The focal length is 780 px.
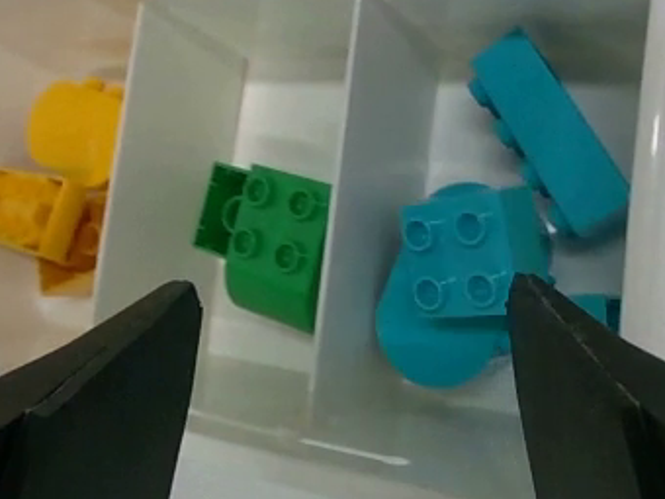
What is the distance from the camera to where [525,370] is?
0.131 m

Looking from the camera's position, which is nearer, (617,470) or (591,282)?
(617,470)

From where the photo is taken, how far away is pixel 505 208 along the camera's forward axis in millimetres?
207

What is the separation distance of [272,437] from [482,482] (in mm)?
58

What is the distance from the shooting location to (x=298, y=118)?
0.989 feet

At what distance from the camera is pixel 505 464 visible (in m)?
0.213

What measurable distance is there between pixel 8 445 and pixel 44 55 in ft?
1.005

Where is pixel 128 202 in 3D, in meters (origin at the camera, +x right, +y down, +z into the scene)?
(-0.069, -0.016, 0.267)

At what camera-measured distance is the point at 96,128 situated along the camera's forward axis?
314 millimetres

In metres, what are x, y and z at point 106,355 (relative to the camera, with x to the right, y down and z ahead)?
(-0.030, 0.014, 0.106)

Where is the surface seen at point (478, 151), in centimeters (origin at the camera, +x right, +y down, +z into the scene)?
(5.0, -3.4, 26.3)

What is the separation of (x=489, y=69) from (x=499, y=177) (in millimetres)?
44

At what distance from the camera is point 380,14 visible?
0.225 meters

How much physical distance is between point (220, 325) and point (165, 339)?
0.185 metres

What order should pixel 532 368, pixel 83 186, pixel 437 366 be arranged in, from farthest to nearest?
pixel 83 186, pixel 437 366, pixel 532 368

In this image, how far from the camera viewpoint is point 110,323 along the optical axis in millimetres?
121

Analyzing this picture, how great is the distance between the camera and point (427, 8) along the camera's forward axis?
0.220 m

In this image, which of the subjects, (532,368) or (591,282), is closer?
(532,368)

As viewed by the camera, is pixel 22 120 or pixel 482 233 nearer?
pixel 482 233

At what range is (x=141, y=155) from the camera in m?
0.269

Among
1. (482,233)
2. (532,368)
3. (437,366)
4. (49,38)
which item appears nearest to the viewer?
(532,368)

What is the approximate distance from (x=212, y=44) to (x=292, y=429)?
5.85 inches

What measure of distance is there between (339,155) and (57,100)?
16.6 centimetres
